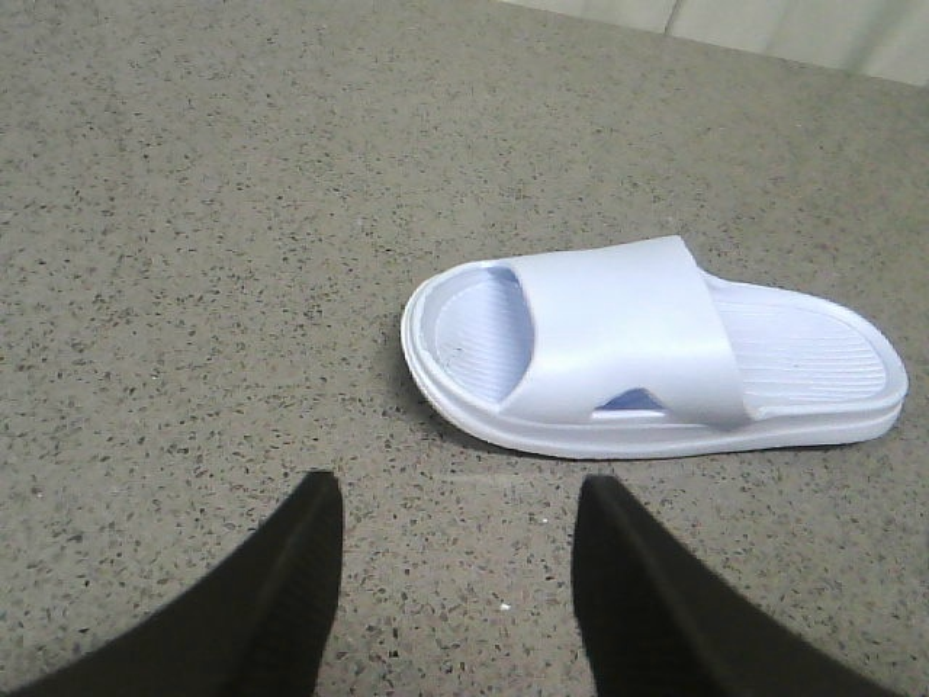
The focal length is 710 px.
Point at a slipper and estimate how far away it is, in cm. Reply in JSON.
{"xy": [611, 352], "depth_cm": 27.4}
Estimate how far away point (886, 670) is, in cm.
26.9
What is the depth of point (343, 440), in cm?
27.6
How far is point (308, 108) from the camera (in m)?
0.407
